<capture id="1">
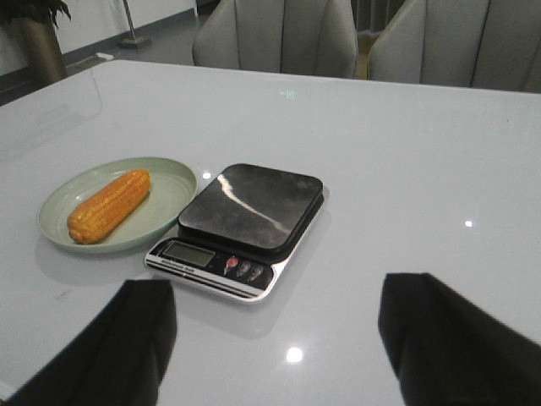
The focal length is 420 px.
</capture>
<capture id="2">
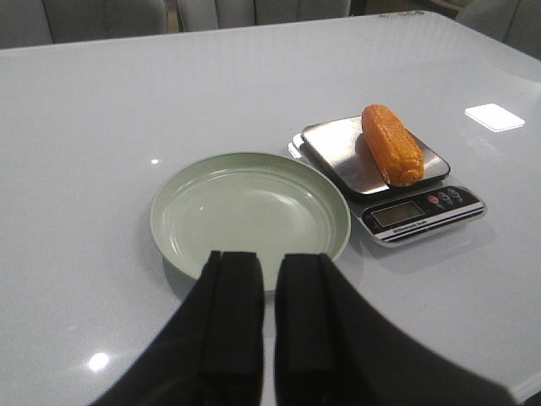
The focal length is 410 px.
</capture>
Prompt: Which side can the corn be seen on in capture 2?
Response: right

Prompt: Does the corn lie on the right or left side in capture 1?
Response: left

